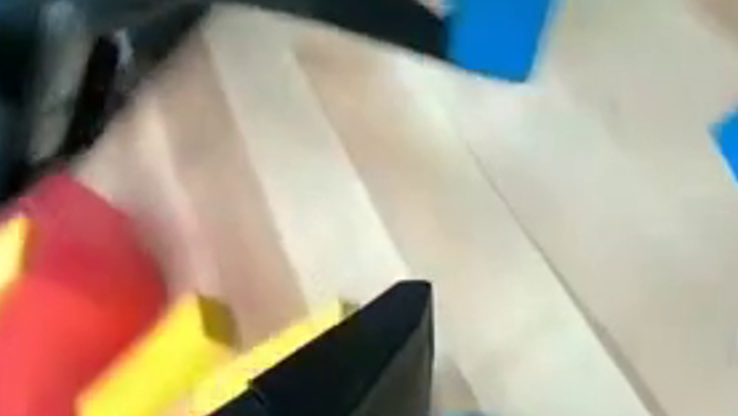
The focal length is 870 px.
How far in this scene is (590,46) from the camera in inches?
11.69

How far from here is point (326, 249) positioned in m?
0.350

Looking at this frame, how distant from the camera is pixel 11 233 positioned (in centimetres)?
39.2

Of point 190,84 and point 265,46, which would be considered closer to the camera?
point 265,46

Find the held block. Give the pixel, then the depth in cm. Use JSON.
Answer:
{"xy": [507, 1], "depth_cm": 15.3}

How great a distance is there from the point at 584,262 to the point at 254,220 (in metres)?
0.174

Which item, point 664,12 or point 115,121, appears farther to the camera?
point 115,121

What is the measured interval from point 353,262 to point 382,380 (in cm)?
25.8

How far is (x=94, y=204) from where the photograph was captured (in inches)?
17.90

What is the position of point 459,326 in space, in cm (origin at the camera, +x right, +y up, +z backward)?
(3.1, -3.9, -28.7)

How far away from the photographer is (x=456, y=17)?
15.8cm

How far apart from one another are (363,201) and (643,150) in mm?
122

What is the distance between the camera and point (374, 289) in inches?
12.65

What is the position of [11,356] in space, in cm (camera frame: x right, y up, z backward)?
(-14.1, -5.9, -37.8)

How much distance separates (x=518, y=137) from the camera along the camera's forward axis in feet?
0.995

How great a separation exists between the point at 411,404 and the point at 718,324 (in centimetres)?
16.2

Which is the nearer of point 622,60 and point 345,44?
point 622,60

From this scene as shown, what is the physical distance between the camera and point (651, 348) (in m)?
0.235
